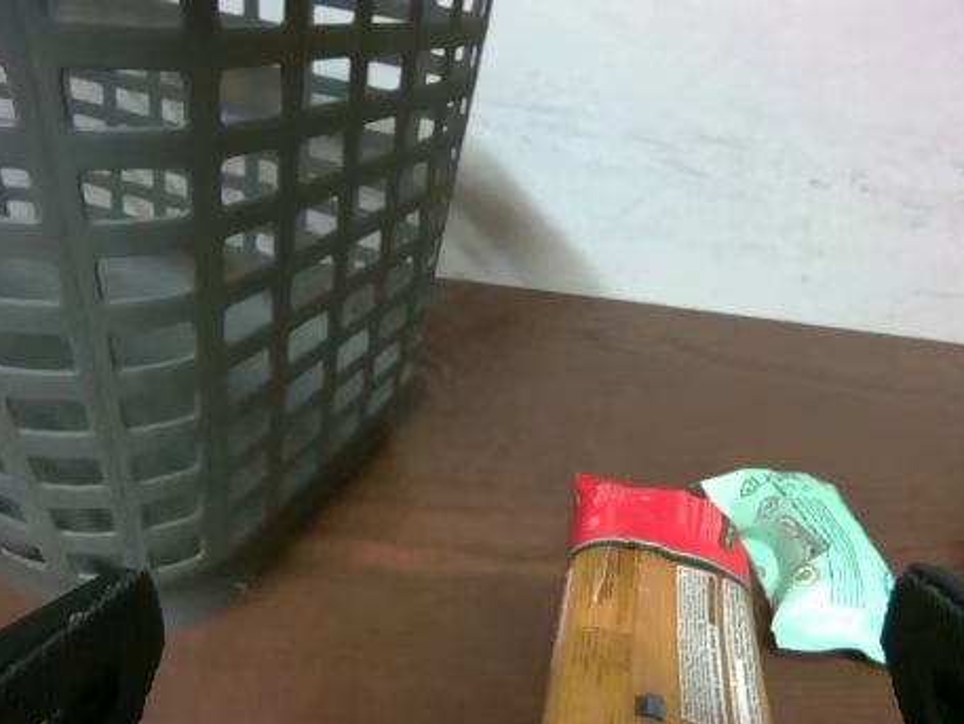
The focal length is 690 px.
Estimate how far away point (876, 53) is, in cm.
53.3
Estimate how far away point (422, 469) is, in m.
0.391
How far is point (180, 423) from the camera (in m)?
0.214
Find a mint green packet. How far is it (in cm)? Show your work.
Location: (823, 573)
Edges: (769, 471), (853, 649)
Size in the image = sqrt((853 - 769)^2 + (649 - 471)^2) = 197 px
Real size ≈ 9.4 cm
Depth = focal length * real size / size in the image = 690 * 9.4 / 197 = 32.9 cm
